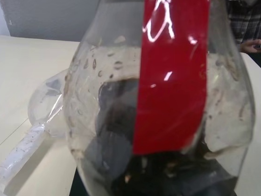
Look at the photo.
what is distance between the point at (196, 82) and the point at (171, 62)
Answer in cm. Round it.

Roughly 2cm in a straight line.

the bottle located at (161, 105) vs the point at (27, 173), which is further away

That's the point at (27, 173).

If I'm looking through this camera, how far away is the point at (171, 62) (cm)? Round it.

Estimated at 11cm.

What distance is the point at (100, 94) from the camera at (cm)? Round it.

Around 12cm.

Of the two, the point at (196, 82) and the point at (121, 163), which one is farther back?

The farther one is the point at (196, 82).

